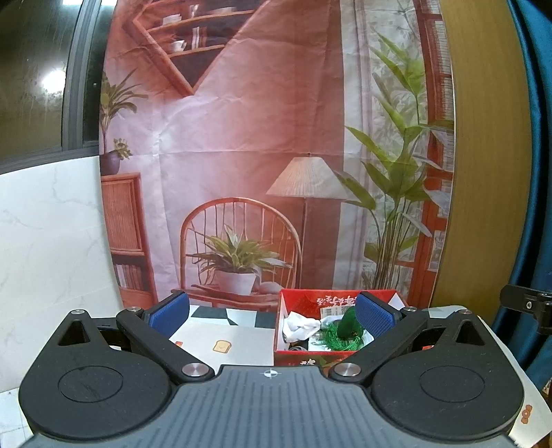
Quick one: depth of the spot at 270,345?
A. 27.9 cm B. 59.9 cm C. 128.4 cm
B
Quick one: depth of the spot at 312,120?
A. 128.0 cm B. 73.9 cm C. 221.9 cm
B
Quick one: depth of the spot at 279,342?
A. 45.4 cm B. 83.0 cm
A
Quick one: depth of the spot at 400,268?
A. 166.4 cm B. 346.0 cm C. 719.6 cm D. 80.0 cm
D
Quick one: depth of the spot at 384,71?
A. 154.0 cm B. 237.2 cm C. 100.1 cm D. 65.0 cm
D
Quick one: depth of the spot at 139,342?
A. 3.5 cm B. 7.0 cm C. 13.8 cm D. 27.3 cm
B
